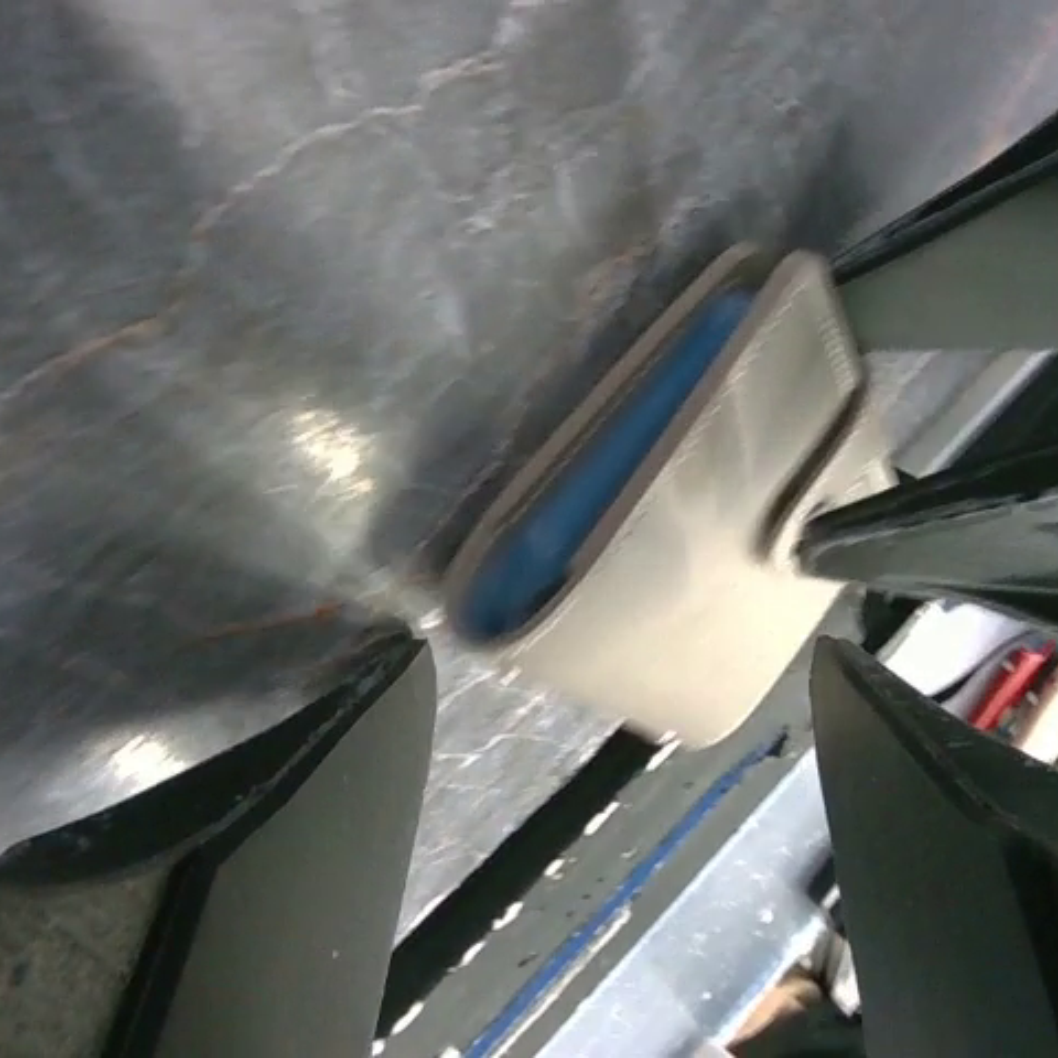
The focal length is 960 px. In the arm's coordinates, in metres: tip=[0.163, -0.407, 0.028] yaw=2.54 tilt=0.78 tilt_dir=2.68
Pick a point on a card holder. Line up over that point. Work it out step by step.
Card holder: at (719, 596)
Going straight down, the gripper lands at: (601, 638)
Offset right in the image ≈ 0.029 m
Offset up in the image ≈ -0.012 m, ignoring height (the point only appears above the landing spot because of the viewpoint)
Image right, in the arm's axes = (cos(yaw), sin(yaw)) = (cos(2.54), sin(2.54)) = (-0.824, 0.566)
Image up, in the arm's axes = (-sin(yaw), cos(yaw)) = (-0.566, -0.824)
Move = offset right × image right + offset up × image up = 0.029 × (-0.824, 0.566) + (-0.012) × (-0.566, -0.824) = (-0.017, 0.026) m
Target = tip + move = (0.163, -0.407) + (-0.017, 0.026) = (0.146, -0.381) m
Distance to move = √((-0.017)² + 0.026²) = 0.031 m
Lined up to begin with (within 0.02 m)? 0.031 ≥ 0.02, so no
